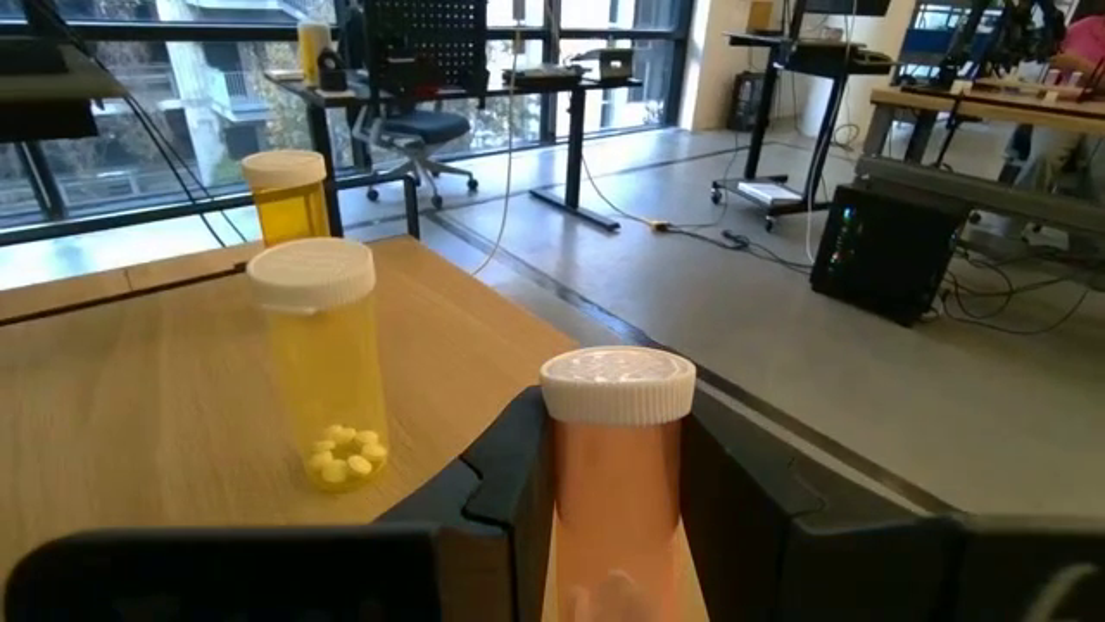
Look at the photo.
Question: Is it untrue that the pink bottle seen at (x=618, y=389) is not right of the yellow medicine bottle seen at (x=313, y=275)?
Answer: yes

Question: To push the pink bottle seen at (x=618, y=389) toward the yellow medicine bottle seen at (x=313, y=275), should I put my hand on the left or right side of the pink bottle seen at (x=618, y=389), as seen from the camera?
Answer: right

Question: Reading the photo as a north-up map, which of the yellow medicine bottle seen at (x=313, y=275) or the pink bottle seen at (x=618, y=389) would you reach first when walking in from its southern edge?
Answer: the pink bottle

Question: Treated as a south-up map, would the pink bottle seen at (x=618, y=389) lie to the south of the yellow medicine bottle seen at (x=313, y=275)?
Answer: no

